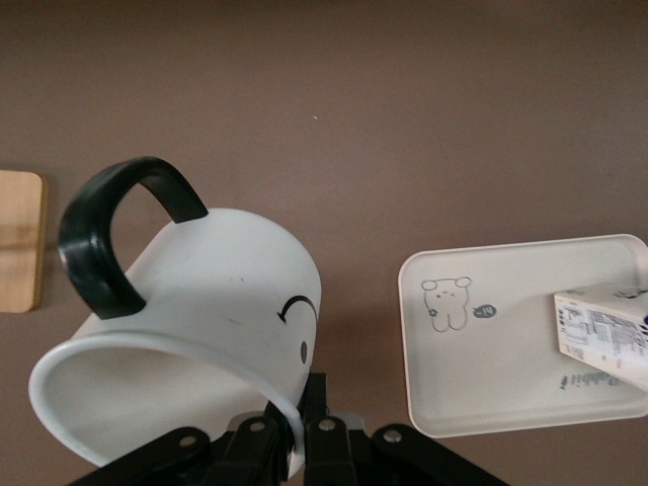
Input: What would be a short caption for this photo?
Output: Robot gripper holding a white mug
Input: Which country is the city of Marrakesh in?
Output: Marrakesh is in Morocco.
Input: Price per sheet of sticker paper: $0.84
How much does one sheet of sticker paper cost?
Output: $0.84
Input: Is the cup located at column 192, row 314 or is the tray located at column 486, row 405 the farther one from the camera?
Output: the tray
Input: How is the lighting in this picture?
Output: The lighting is soft and rather dim, with faint shadows around the objects.
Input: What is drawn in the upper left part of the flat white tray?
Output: It has a simple line drawing of a cartoon bear.
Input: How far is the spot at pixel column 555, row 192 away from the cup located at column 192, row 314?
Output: 47.9 cm
